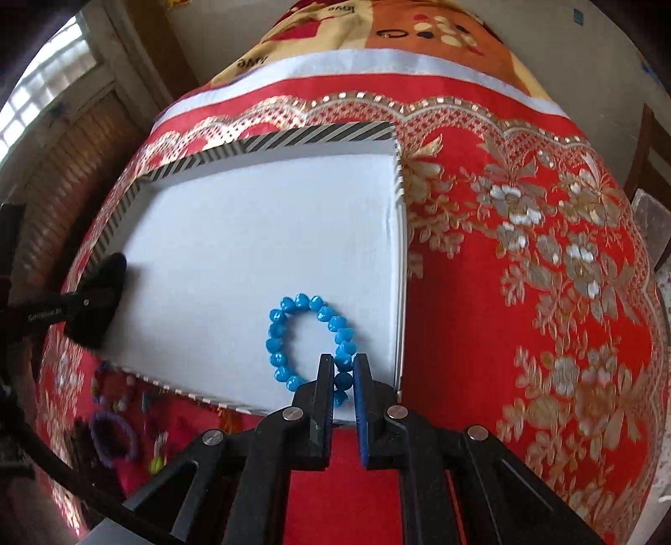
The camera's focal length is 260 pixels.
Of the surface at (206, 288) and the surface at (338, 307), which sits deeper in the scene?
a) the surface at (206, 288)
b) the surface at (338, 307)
a)
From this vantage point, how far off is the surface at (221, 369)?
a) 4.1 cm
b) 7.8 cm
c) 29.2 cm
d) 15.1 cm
d)
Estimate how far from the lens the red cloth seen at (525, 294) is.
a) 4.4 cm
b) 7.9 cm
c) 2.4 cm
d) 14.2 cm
d)
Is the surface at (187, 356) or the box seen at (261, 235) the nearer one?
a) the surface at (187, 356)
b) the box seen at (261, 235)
a)
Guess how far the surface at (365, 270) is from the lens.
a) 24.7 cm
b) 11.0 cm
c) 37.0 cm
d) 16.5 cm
d)
